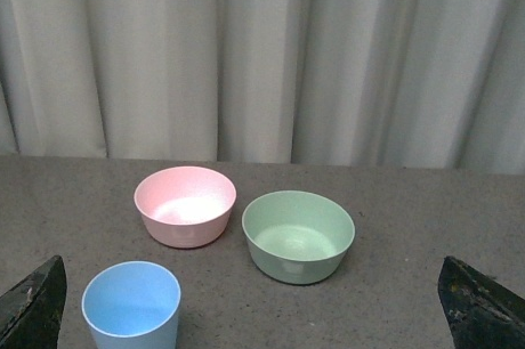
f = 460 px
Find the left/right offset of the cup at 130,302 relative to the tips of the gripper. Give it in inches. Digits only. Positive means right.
-3
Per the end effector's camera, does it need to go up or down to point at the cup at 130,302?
down
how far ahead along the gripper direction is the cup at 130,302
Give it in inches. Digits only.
8
